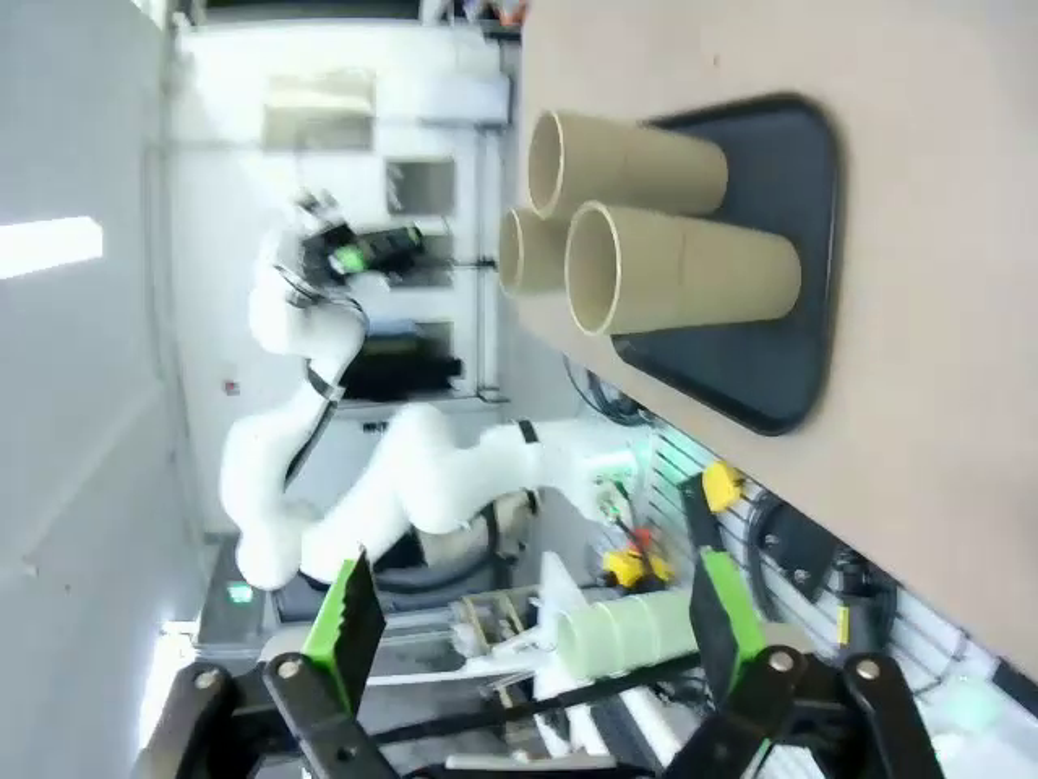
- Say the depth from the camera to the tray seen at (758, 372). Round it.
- Estimated at 18 in.
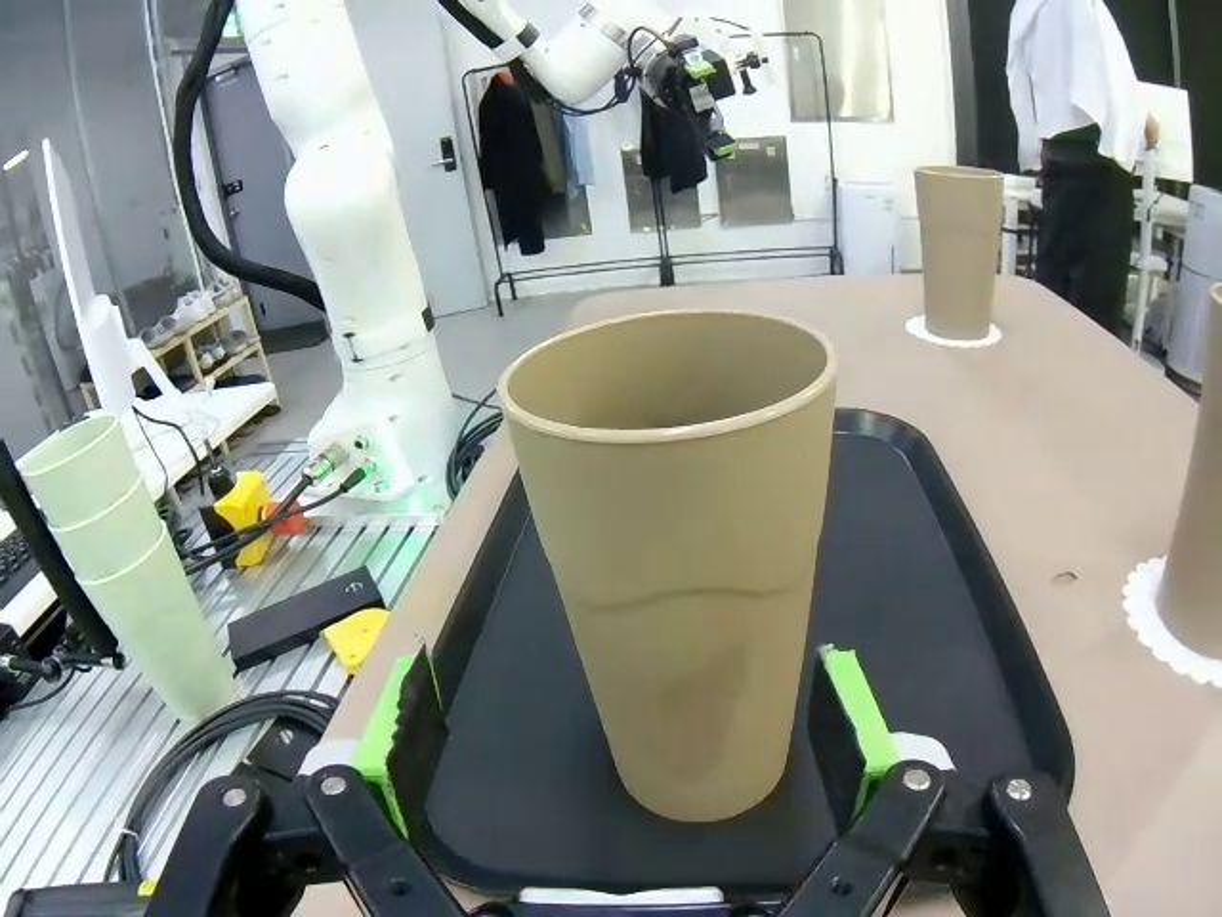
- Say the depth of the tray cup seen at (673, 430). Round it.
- Estimated at 5 in.
